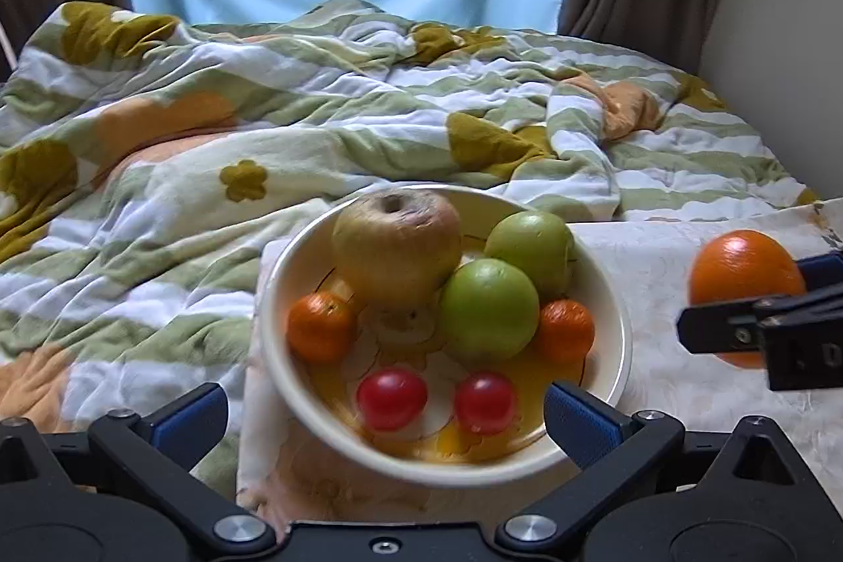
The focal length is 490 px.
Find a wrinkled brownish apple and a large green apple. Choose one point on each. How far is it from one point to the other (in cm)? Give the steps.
Wrinkled brownish apple: pixel (398, 243), depth ≈ 24.0 cm
Large green apple: pixel (489, 303), depth ≈ 23.0 cm
Difference in the image plane ≈ 5.2 cm
Depth difference = 24.0 − 23.0 = 1.0 cm
Distance = √(difference in the image plane² + depth difference²) = √(5.2² + 1.0²) = 5.3 cm
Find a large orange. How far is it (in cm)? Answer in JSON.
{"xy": [742, 264], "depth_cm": 14.8}
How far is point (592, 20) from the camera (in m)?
1.197
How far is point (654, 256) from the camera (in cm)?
32.6
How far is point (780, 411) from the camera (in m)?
0.232
